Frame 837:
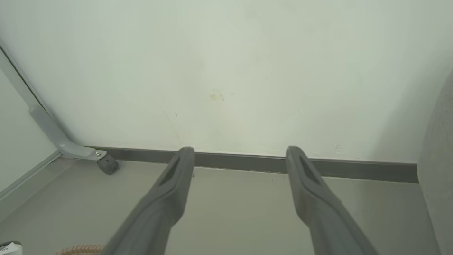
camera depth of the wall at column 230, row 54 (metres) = 0.44
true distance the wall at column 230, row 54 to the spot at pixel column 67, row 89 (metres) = 0.53
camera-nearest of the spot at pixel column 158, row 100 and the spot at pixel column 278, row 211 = spot at pixel column 278, row 211
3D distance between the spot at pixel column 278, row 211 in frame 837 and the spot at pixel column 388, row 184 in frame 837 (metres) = 0.22
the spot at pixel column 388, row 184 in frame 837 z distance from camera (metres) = 0.43
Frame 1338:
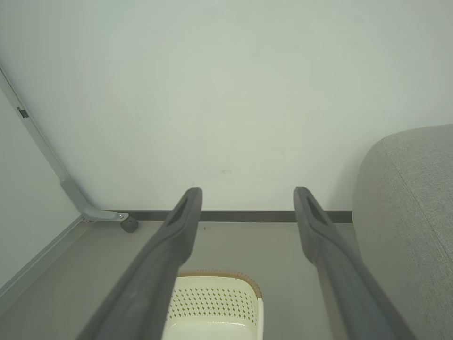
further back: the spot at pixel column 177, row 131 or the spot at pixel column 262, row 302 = spot at pixel column 177, row 131
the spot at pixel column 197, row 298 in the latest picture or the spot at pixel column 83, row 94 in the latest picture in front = spot at pixel column 197, row 298 in the latest picture
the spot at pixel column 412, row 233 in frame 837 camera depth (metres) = 0.34
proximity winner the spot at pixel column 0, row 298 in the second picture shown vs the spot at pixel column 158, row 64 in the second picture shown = spot at pixel column 158, row 64 in the second picture shown
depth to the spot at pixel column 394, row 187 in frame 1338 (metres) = 0.34
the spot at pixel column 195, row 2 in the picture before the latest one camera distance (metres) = 0.42
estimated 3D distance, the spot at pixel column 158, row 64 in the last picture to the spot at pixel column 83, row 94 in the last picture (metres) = 0.28
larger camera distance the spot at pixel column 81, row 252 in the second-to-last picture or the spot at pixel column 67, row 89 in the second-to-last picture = spot at pixel column 67, row 89 in the second-to-last picture
